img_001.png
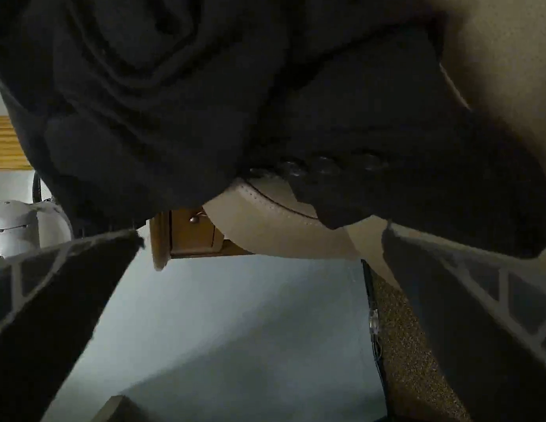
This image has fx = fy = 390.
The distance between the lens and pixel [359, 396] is 115.6 cm.
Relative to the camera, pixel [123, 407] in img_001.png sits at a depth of 96.2 cm.
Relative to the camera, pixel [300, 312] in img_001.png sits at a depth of 118.6 cm.
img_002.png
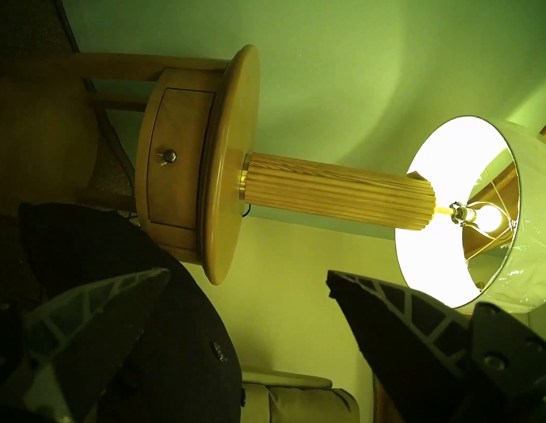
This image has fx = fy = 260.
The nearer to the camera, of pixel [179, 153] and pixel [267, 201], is pixel [179, 153].
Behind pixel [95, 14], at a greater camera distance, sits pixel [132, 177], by 63.3 cm.
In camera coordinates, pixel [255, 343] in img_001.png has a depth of 113.0 cm.
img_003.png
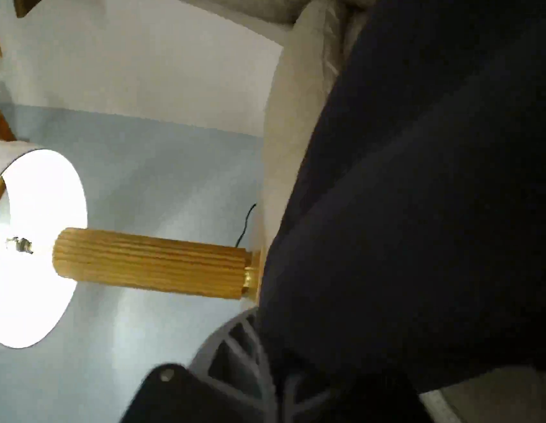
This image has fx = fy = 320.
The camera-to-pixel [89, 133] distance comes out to 131.6 cm.
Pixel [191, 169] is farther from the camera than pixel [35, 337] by 64.6 cm.
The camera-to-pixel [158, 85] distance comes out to 125.7 cm.
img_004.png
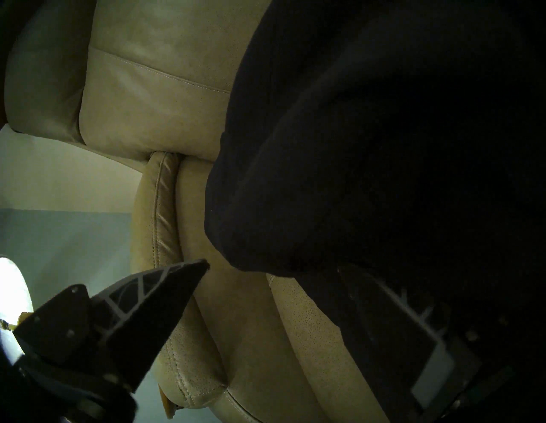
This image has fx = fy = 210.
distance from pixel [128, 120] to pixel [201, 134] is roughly 14.0 cm
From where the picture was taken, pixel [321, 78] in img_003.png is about 27.7 cm away.
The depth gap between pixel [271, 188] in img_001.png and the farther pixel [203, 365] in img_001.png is 77.6 cm.
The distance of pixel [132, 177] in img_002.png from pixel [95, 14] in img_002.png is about 77.4 cm.
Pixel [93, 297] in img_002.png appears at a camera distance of 7.2 cm.
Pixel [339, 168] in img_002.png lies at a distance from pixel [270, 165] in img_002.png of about 15.0 cm.
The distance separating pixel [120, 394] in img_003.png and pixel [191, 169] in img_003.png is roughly 85.9 cm.
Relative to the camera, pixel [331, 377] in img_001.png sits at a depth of 115.2 cm.
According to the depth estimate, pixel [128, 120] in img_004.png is 35.4 cm from the camera.
